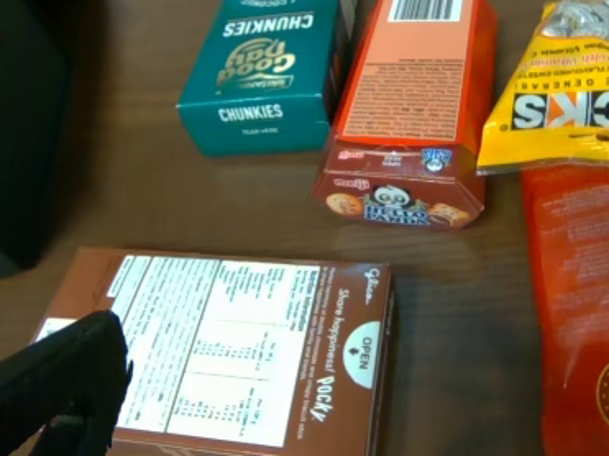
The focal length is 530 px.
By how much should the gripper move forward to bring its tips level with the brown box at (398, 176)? 0.137 m
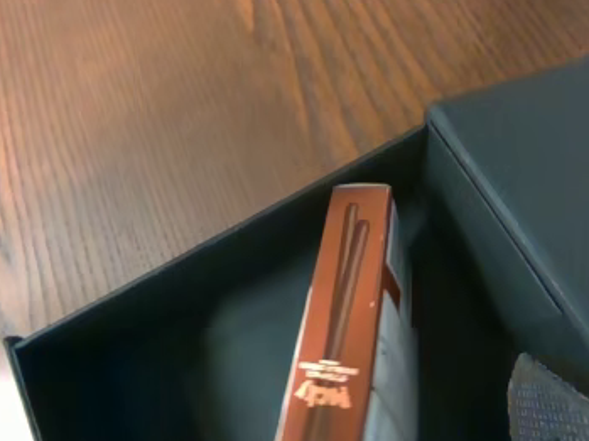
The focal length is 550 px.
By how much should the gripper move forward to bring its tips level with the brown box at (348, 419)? 0.029 m
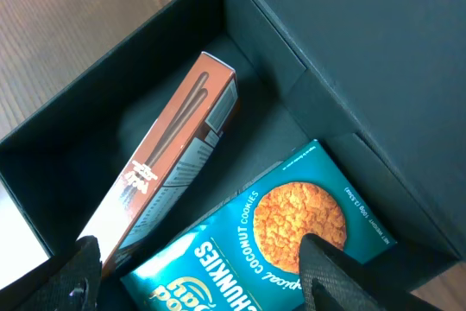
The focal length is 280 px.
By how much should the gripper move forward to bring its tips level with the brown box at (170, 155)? 0.077 m
